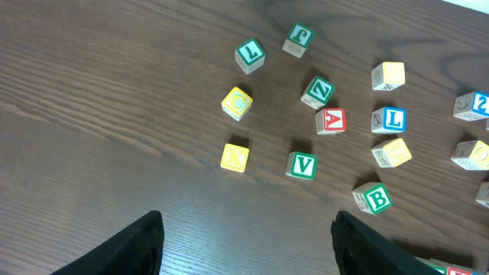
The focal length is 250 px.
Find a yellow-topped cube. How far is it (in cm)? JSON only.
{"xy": [391, 152], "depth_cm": 31.8}
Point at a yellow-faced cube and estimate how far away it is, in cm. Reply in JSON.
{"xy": [234, 155], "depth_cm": 30.7}
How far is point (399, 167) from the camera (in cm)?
34.7
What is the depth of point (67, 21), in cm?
35.1
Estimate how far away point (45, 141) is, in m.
0.327
